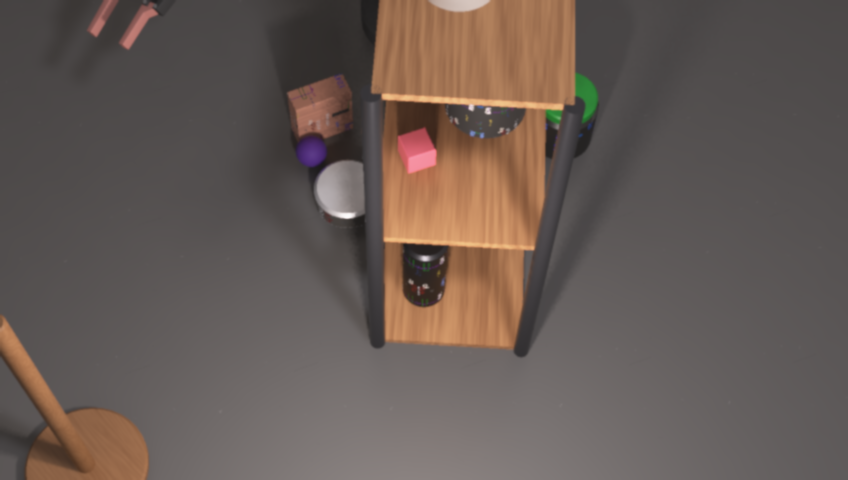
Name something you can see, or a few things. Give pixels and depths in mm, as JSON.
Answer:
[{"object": "ball", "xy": [311, 151], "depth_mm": 1690}, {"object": "box", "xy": [321, 108], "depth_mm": 1678}]

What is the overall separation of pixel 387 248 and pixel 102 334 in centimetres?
36.4

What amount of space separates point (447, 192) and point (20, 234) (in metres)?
0.602

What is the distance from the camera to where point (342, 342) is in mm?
1608

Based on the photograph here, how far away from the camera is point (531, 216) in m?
1.382

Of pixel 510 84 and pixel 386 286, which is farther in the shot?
pixel 386 286

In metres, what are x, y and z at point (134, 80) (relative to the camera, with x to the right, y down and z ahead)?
(-0.390, -0.215, 1.779)

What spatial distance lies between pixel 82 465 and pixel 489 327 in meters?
0.503

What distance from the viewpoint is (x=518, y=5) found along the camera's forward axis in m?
1.180

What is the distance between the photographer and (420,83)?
1.139 meters

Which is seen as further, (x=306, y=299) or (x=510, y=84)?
(x=306, y=299)

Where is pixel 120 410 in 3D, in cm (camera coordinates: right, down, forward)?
(-35.9, 20.2, 156.2)

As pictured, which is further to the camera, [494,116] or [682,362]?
[682,362]

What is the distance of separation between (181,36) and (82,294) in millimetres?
402

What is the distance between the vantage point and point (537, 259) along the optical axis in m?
1.374

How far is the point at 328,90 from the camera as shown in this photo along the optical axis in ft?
5.488

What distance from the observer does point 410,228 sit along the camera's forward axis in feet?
4.504

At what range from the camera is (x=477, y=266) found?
1650 millimetres
